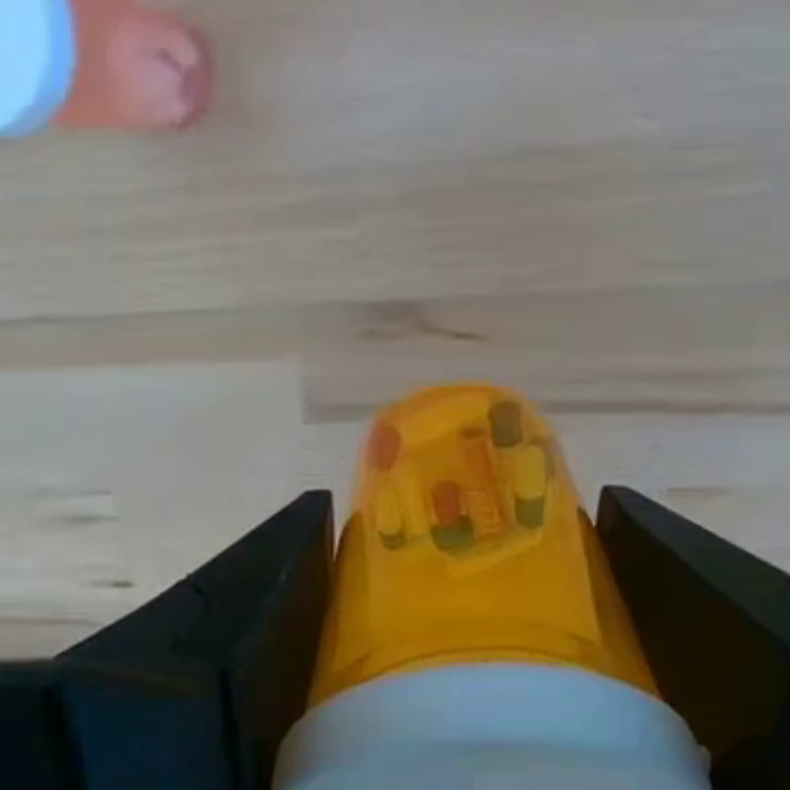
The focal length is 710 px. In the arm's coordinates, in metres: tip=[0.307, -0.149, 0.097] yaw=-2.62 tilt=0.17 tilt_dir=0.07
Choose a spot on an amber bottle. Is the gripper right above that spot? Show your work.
Amber bottle: pixel (457, 510)
Where the gripper would land: (462, 519)
Error right in the picture ≈ 0.000 m
Error up in the picture ≈ 0.013 m
Picture right, in the arm's axes = (cos(yaw), sin(yaw)) = (cos(-2.62), sin(-2.62)) = (-0.867, -0.498)
Picture up, in the arm's axes = (-sin(yaw), cos(yaw)) = (0.498, -0.867)
Move = error right × picture right + error up × picture up = 0.000 × (-0.867, -0.498) + 0.013 × (0.498, -0.867) = (0.006, -0.011) m
Target = tip + move = (0.307, -0.149) + (0.006, -0.011) = (0.313, -0.160) m
Distance to move = √(0.006² + (-0.011)²) = 0.013 m
Lined up (within 0.02 m)? 0.013 < 0.02, so yes
